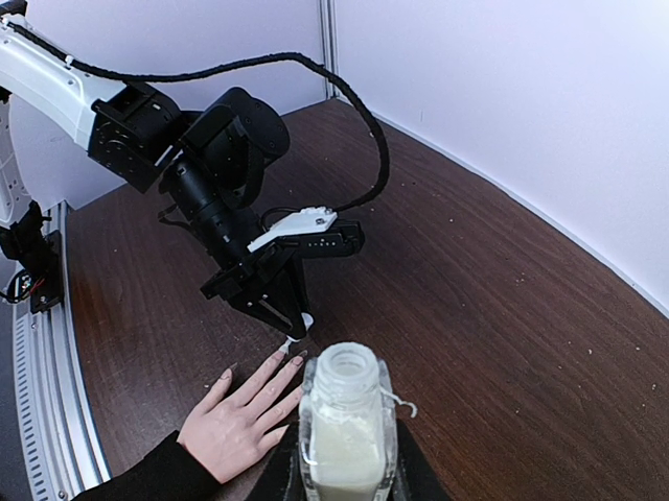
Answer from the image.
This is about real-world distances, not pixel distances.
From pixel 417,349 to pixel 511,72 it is 17.7 in.
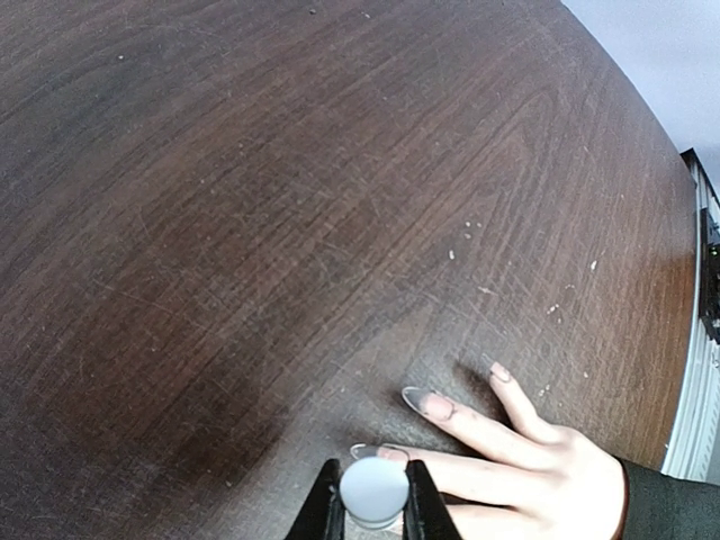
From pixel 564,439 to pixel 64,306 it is 8.9 in.
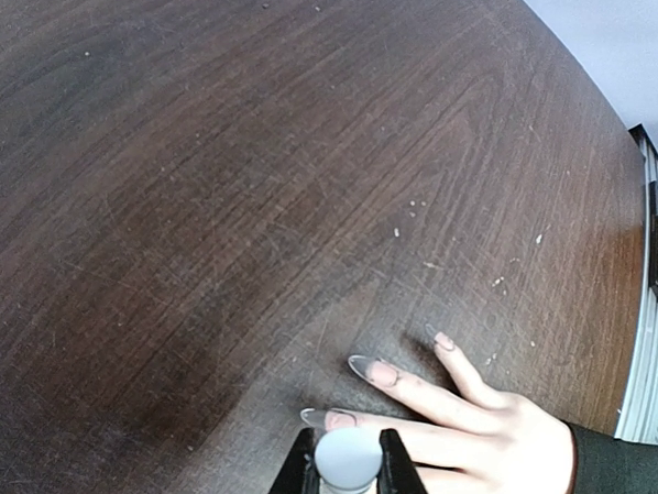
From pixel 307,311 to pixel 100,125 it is 5.1 in.
